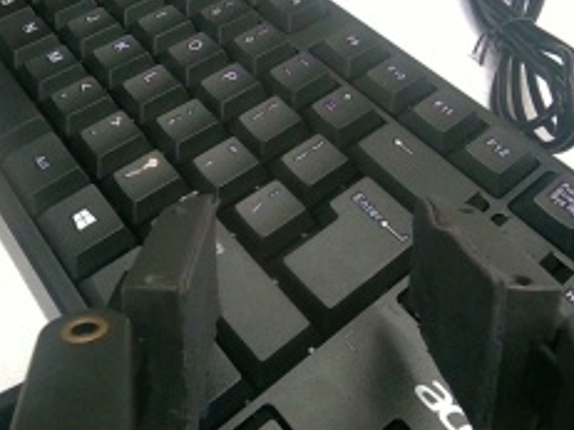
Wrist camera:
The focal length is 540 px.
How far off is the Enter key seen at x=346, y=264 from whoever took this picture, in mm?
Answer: Roughly 126 mm from the viewpoint.
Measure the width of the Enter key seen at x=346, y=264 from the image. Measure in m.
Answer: roughly 0.020 m
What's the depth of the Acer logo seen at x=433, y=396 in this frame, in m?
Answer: Around 0.113 m.
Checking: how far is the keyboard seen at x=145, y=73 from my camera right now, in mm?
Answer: It's 164 mm away.
